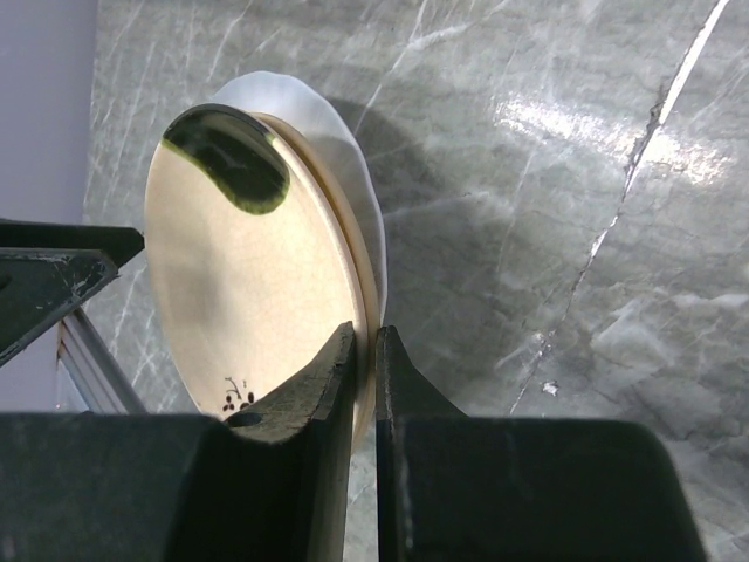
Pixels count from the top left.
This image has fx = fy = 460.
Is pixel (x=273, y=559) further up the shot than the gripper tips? No.
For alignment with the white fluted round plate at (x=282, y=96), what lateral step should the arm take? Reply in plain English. The left/right gap between the gripper fingers and the white fluted round plate at (x=282, y=96) measures 4.0 centimeters left.
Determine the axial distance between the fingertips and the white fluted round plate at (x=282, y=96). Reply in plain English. The gripper's remaining advance to be level with the white fluted round plate at (x=282, y=96) is 10.9 centimeters.
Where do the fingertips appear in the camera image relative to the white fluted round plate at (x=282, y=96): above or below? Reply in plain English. The fingertips appear below the white fluted round plate at (x=282, y=96) in the camera image.
